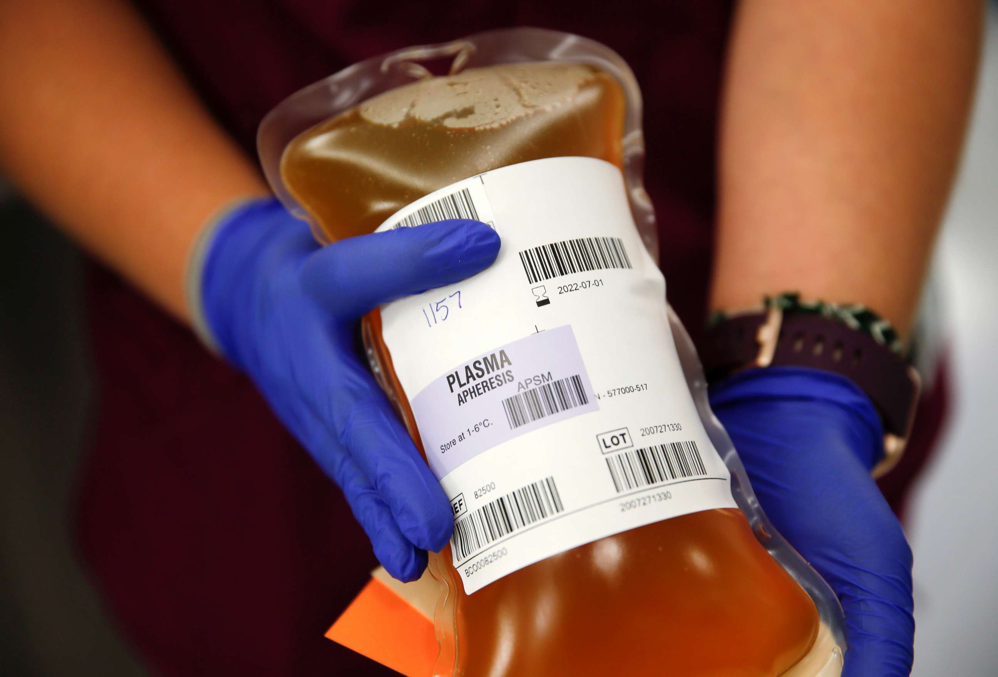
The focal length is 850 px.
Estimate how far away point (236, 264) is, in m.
0.32
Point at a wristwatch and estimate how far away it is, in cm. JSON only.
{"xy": [824, 355], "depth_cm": 26.4}
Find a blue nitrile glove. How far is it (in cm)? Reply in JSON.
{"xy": [320, 357], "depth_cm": 26.1}
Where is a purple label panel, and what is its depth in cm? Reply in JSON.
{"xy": [502, 397], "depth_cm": 19.3}
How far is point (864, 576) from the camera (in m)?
0.23
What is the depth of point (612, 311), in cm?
20.1
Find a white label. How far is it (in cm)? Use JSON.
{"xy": [550, 373], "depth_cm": 19.3}
